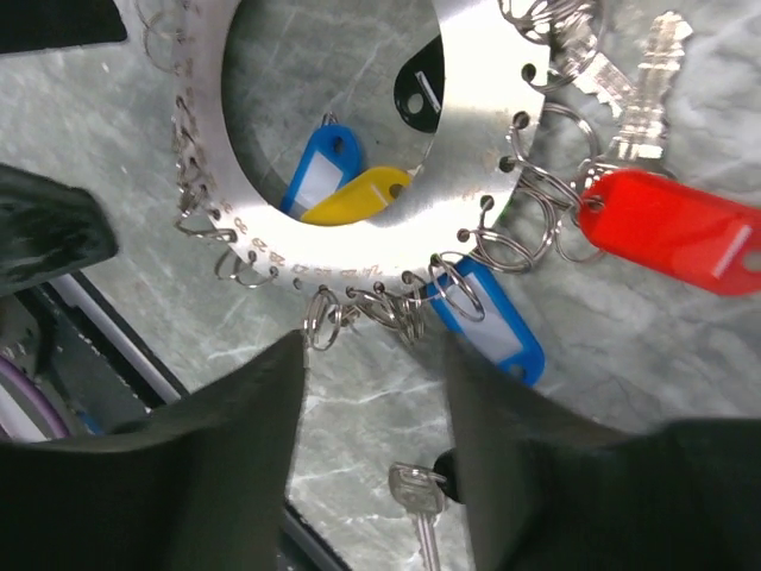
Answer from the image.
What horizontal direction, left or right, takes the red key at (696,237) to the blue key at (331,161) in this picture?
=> left
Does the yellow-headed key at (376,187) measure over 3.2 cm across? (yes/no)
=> no
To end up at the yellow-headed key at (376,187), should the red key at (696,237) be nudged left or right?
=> left
